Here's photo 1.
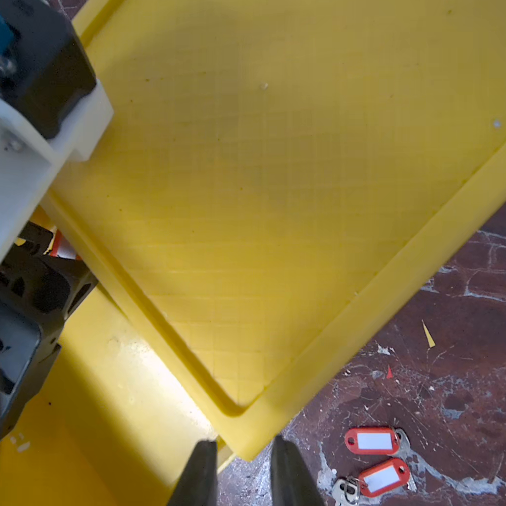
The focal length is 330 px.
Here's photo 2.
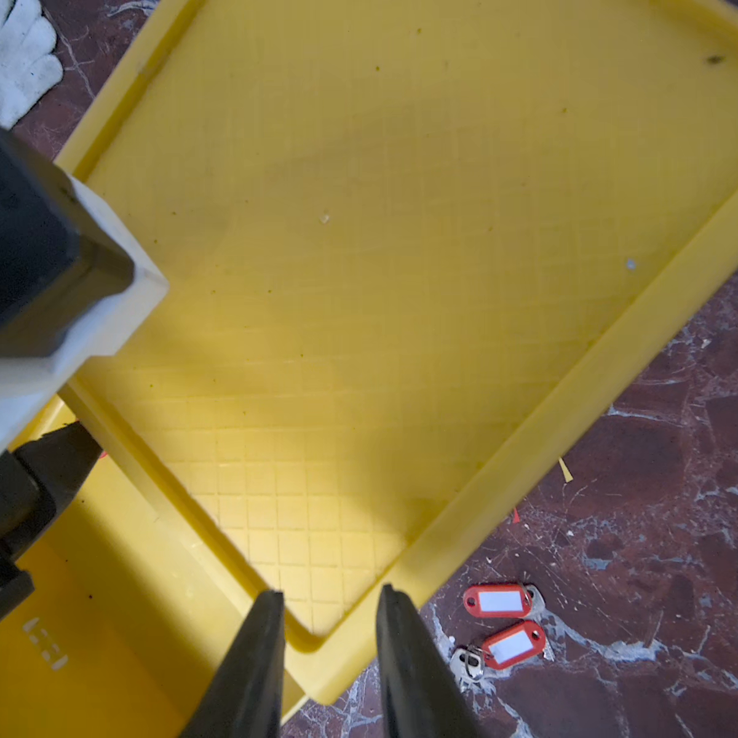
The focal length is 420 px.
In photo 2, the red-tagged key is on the right.
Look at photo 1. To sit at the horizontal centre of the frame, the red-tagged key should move left.
